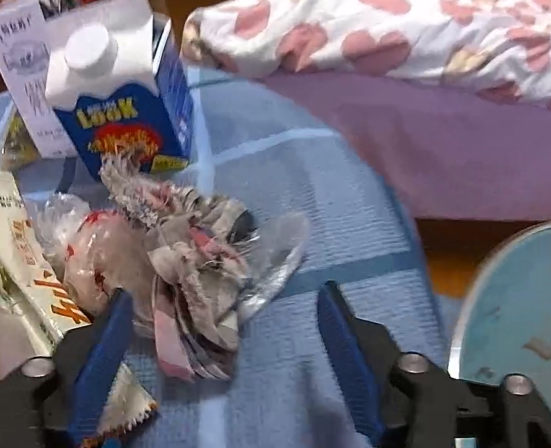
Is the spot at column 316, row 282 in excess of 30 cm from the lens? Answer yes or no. no
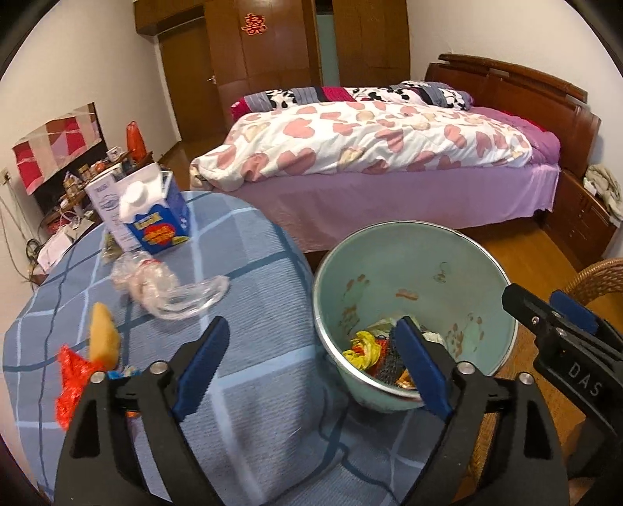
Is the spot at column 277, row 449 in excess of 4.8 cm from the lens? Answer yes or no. yes
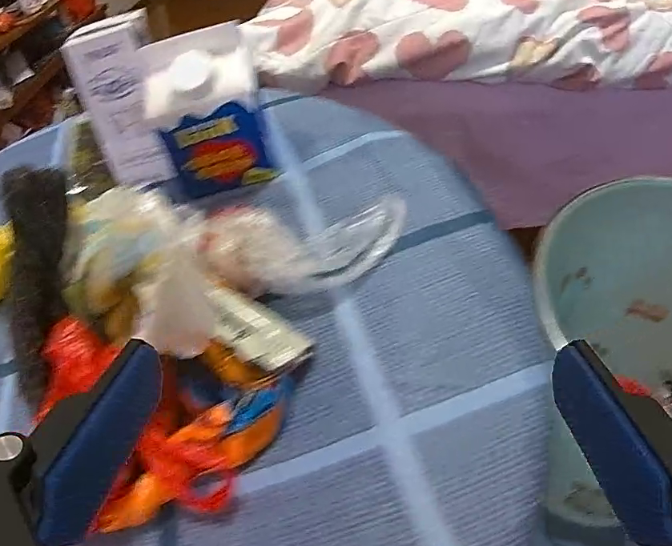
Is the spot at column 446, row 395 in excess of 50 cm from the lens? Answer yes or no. no
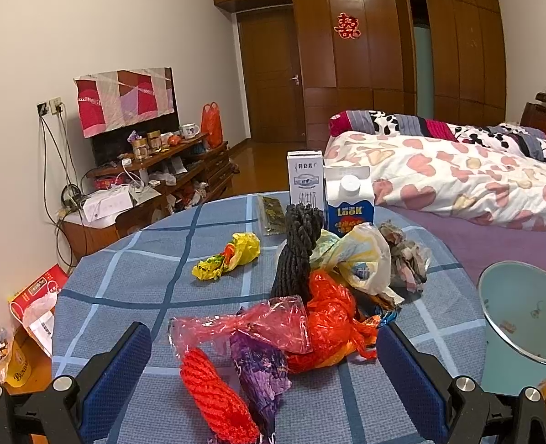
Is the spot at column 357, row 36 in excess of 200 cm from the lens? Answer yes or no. yes
